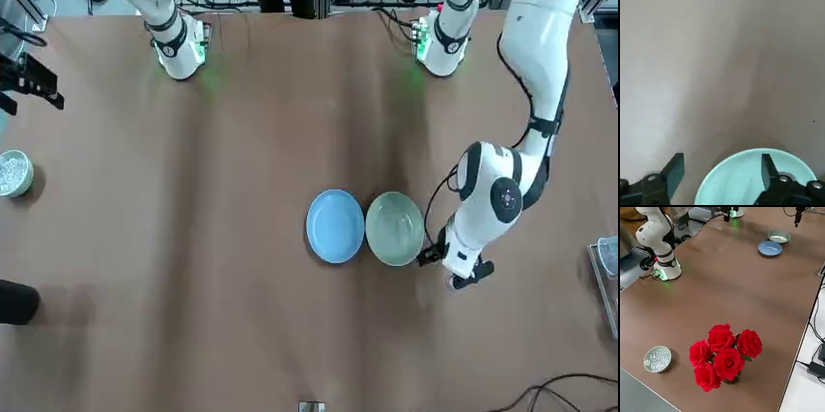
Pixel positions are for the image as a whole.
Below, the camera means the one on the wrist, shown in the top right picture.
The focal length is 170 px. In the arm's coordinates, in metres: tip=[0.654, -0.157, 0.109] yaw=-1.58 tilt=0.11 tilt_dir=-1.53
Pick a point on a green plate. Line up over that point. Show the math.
Green plate: pixel (736, 181)
Where the gripper would land: (720, 128)
Offset right in the image ~ 0.024 m
Offset up in the image ~ -0.091 m
Image right, in the arm's axes = (cos(yaw), sin(yaw)) = (cos(-1.58), sin(-1.58)) = (-0.009, -1.000)
Image up, in the arm's axes = (-sin(yaw), cos(yaw)) = (1.000, -0.009)
Move = offset right * image right + offset up * image up = 0.024 * (-0.009, -1.000) + (-0.091) * (1.000, -0.009) = (-0.091, -0.023) m
New position = tip + move = (0.654, -0.157) + (-0.091, -0.023) = (0.563, -0.180) m
Distance to move = sqrt((-0.091)**2 + (-0.023)**2) = 0.094 m
Lined up before the move (within 0.02 m)? 0.094 >= 0.02, so no
